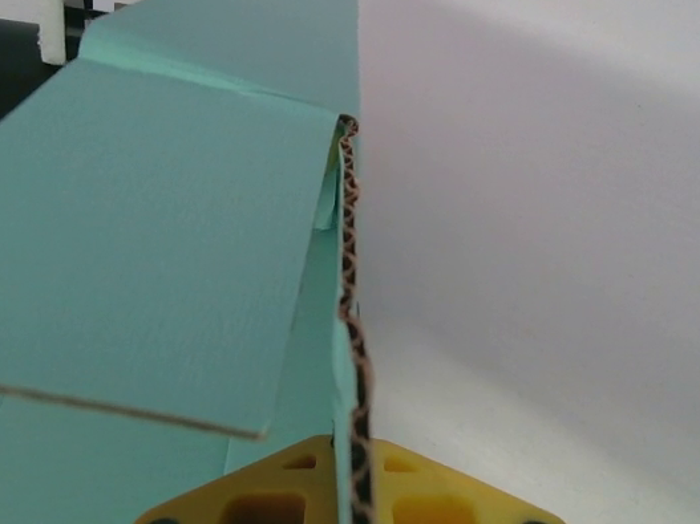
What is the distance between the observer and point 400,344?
0.731 feet

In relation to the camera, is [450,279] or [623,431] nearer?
[623,431]

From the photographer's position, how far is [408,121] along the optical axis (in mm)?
255

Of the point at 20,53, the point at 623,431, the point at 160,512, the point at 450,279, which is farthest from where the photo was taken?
the point at 450,279

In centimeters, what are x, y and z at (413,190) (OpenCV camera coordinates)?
(3.0, -3.3, 24.3)

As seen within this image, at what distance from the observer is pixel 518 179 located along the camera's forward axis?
0.758 feet

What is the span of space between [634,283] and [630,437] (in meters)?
0.059

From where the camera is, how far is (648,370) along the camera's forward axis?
0.635 ft

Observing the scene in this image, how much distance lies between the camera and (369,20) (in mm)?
281

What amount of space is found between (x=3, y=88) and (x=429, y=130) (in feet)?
0.563

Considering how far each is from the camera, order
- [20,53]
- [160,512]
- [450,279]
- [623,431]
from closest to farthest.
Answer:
[160,512] < [20,53] < [623,431] < [450,279]

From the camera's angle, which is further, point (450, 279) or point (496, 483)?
point (450, 279)

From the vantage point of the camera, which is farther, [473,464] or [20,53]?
[473,464]

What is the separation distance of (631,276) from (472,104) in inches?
4.20

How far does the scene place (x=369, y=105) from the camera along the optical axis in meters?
0.265

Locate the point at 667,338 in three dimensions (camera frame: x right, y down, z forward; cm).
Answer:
(12.1, 2.9, 19.5)

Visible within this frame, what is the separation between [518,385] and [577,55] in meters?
0.155

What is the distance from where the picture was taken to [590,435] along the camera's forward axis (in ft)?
0.630

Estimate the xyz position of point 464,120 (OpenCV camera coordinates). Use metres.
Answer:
(0.054, -0.067, 0.247)

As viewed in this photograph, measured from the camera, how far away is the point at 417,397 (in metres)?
0.214

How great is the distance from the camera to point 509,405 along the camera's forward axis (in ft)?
0.667

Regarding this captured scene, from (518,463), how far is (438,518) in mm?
141
